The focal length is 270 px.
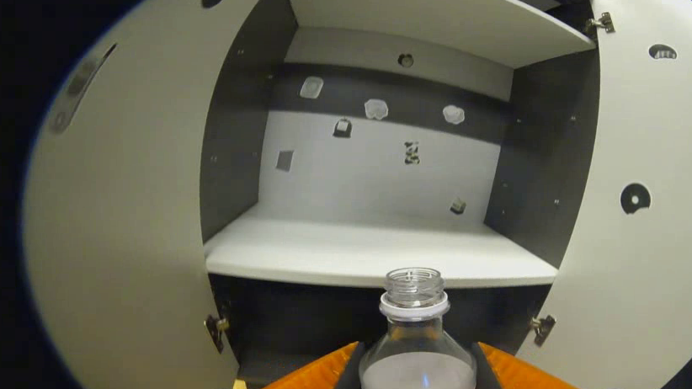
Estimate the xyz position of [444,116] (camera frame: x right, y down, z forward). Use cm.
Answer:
(18.2, -18.1, 48.8)

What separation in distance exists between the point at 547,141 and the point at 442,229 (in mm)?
259

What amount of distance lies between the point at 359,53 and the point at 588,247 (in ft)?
1.75

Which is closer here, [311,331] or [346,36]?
[311,331]

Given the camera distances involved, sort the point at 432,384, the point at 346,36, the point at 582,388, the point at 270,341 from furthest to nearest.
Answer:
the point at 346,36
the point at 270,341
the point at 582,388
the point at 432,384

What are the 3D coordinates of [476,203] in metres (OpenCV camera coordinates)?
(0.272, 0.017, 0.518)

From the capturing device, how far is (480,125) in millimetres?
489

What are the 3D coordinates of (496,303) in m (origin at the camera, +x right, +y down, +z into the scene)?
(0.259, 0.219, 0.384)

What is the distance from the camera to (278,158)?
0.51 metres

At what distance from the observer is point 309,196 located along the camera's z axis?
527 mm

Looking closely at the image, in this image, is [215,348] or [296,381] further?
[215,348]

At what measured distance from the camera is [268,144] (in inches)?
19.93

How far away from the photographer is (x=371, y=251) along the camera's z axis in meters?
0.32

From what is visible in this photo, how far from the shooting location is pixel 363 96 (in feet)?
1.59

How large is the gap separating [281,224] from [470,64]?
0.50 m

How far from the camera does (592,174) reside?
0.780 ft

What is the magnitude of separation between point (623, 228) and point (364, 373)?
0.31m

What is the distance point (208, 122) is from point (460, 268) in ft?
1.12

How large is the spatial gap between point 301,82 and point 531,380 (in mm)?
559

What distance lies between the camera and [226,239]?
0.31m

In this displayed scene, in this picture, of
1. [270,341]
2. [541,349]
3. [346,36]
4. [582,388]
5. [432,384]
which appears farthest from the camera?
[346,36]

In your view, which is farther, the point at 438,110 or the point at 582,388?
the point at 438,110

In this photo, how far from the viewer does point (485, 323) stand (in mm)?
364
